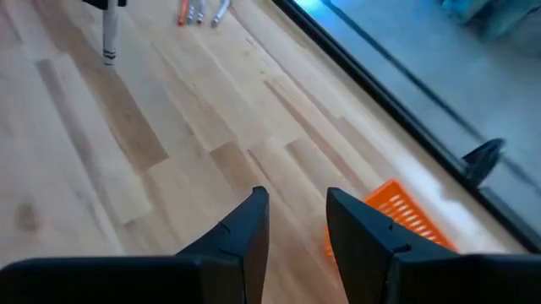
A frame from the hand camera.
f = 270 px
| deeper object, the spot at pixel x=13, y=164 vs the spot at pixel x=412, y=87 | spot at pixel x=412, y=87 |
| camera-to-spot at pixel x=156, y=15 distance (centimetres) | 46.3 |
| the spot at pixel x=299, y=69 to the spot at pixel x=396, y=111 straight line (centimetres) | 16.9 |
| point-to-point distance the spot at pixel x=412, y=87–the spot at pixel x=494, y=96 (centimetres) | 62.9 |
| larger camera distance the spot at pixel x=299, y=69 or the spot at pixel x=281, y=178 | spot at pixel x=299, y=69 |
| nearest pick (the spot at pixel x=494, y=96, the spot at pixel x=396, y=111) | spot at pixel x=396, y=111 |
